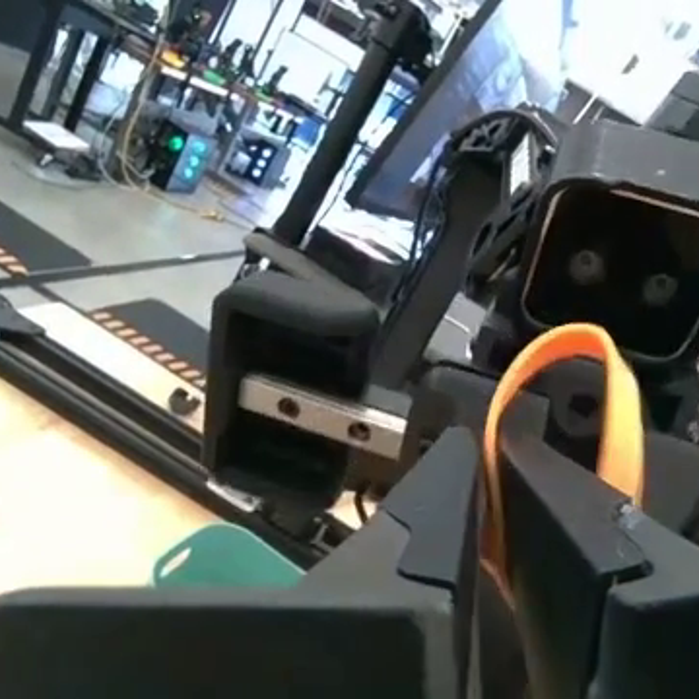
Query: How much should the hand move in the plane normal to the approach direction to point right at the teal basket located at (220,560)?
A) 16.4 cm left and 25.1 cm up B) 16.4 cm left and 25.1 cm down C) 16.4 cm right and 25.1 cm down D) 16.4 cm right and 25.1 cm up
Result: B) 16.4 cm left and 25.1 cm down
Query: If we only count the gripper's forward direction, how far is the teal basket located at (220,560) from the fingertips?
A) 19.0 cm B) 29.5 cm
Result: B) 29.5 cm
